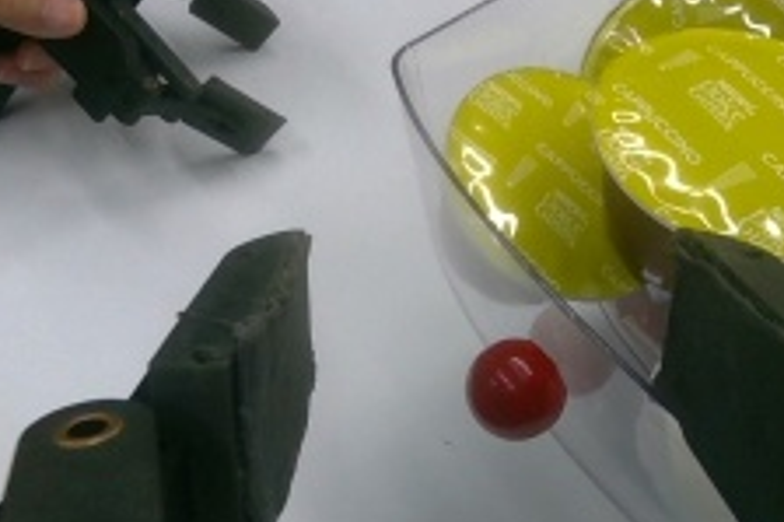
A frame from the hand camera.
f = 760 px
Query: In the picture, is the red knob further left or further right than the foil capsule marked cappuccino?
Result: left
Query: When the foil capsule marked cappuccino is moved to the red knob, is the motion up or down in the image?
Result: down
